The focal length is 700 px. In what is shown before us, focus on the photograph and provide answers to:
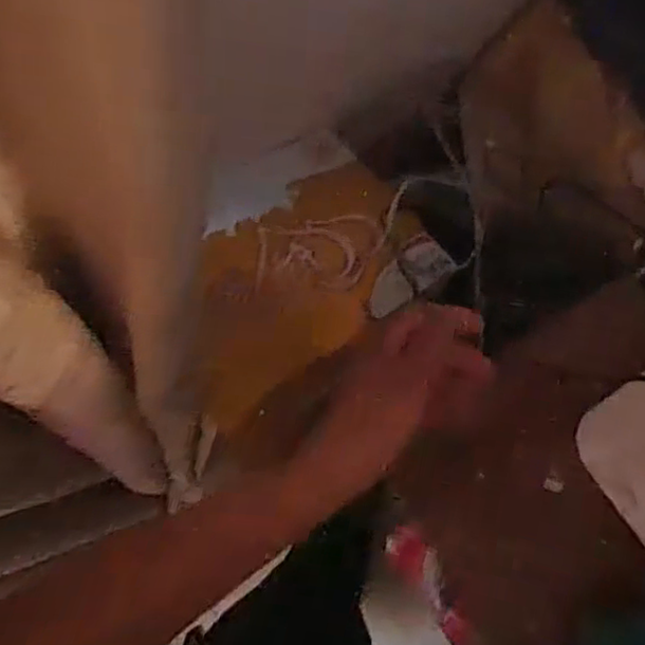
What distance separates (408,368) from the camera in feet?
2.073

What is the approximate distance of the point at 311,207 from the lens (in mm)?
652

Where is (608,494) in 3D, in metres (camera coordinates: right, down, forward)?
(0.249, 0.148, 0.589)

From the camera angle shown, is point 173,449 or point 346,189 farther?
point 346,189

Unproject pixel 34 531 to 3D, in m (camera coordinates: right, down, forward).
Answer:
(-0.199, 0.145, 0.532)

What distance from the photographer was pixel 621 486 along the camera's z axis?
58.5cm

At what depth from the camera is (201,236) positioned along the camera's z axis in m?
0.598

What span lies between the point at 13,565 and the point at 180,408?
15.4 centimetres

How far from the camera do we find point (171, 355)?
1.907ft

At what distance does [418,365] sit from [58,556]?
31.6cm

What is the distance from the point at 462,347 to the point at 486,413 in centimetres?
6.4

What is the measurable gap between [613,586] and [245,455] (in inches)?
13.10

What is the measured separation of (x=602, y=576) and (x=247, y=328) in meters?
0.370

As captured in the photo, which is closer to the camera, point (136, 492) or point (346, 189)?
point (136, 492)

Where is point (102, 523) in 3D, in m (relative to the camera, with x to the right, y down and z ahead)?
(-0.162, 0.150, 0.563)

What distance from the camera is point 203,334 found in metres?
0.589

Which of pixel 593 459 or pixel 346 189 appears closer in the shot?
pixel 593 459

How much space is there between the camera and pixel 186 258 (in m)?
0.591

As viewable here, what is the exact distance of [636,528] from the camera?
1.902 feet

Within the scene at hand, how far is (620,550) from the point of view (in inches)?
23.00

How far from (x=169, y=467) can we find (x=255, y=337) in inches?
4.91
